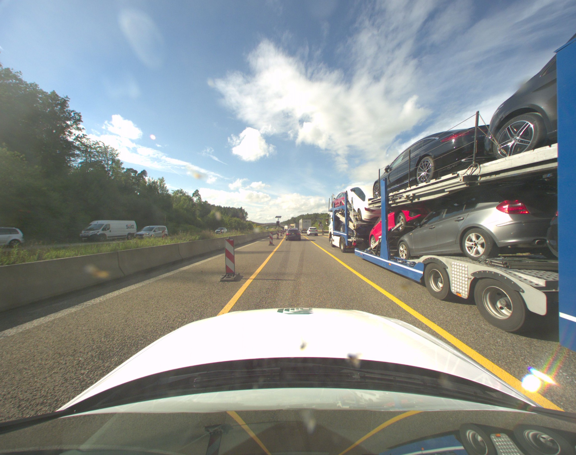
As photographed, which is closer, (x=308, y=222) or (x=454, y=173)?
(x=454, y=173)

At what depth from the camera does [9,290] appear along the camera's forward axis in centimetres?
424

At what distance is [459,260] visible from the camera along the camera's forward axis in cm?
394

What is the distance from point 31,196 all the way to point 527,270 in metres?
35.0

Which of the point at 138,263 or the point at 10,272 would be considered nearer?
the point at 10,272

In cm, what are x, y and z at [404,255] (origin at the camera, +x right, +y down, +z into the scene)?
(344, 90, 660)

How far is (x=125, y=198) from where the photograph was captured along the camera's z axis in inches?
1500

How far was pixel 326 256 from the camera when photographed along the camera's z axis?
11.6 m

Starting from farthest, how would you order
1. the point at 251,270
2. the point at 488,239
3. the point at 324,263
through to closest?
the point at 324,263
the point at 251,270
the point at 488,239

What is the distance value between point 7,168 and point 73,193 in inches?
301

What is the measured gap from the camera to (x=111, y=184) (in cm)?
3238

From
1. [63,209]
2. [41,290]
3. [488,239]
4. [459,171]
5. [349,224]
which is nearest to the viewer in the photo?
[488,239]

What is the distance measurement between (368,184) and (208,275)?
29.8ft

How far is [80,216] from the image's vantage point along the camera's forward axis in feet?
88.6

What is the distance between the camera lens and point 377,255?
26.0 feet

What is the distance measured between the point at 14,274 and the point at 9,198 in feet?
83.9

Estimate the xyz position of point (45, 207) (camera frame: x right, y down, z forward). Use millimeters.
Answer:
(-26945, -1999, 23552)

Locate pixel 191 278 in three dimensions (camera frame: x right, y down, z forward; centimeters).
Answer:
(-299, 154, 643)

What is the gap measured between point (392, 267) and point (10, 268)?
8.98 metres

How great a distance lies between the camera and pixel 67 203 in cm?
2714

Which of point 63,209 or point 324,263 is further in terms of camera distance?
point 63,209

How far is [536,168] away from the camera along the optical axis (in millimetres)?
2835

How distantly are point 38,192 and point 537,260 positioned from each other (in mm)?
35227
